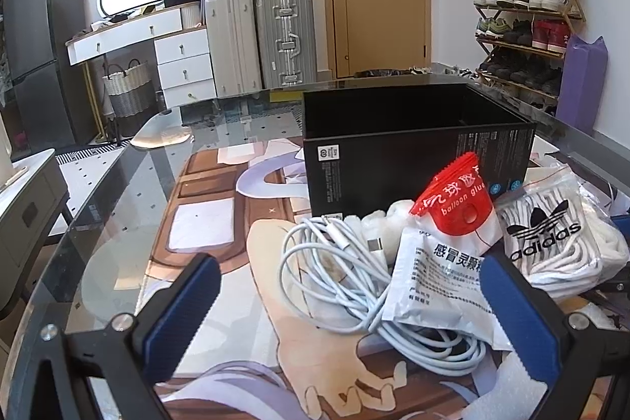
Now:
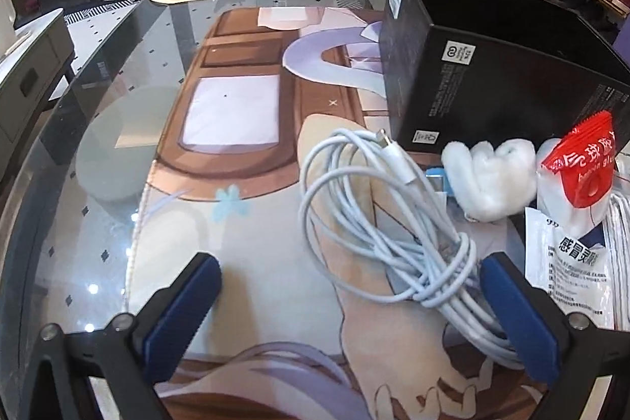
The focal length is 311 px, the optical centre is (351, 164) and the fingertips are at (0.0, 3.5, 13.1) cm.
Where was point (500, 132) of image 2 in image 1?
[388, 198]
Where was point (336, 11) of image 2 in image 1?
[277, 142]
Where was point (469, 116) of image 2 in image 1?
[362, 193]
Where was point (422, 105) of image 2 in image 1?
[321, 196]
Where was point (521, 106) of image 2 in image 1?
[400, 174]
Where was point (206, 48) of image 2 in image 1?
[181, 183]
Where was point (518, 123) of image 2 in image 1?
[401, 187]
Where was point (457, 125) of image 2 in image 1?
[356, 202]
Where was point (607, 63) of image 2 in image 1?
[491, 113]
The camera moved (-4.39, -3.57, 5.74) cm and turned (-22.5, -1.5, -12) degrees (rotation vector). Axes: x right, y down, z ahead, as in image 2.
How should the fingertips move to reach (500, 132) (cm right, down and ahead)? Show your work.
Match in image 1: (388, 198)
Lens distortion: too large to triangulate
Depth ≈ 15.4 cm
Right of the camera ≈ 8.1 cm
Down from the camera ≈ -1.8 cm
From the fingertips = (right, down, depth) − fingertips = (8.1, -1.8, 15.4) − (0.0, 3.5, 13.1) = (8.1, -5.3, 2.3) cm
Would closing now pinch that exact spot? no
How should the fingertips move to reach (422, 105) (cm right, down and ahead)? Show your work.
Match in image 1: (321, 196)
Lens distortion: small
Corrected for the turn = (321, 196) rotated by (22.5, 1.5, 12) degrees = (335, 66)
Parallax in x = 335 − 422 = -87 px
Pixels from centre = 335 − 351 = -16 px
Depth = (focal length × move right − pixels from centre × move ahead) / parallax = (311 × (-4.39) − (-16) × 5.74) / (-87) = (-1365.29 − (-91.84)) / (-87) = -1273.45 / (-87) = 14.6 cm
Right of the camera ≈ 3.5 cm
Down from the camera ≈ -2.9 cm
From the fingertips = (right, down, depth) − fingertips = (3.5, -2.9, 14.6) − (0.0, 3.5, 13.1) = (3.5, -6.4, 1.5) cm
Would closing now pinch that exact spot? no
